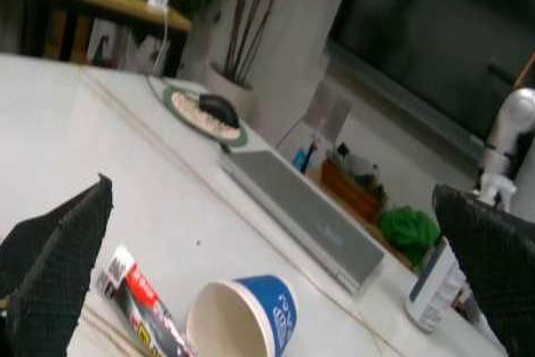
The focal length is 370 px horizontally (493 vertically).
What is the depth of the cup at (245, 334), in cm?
32.6
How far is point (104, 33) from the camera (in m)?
2.86
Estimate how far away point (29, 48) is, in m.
1.33
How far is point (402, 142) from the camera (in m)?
2.27
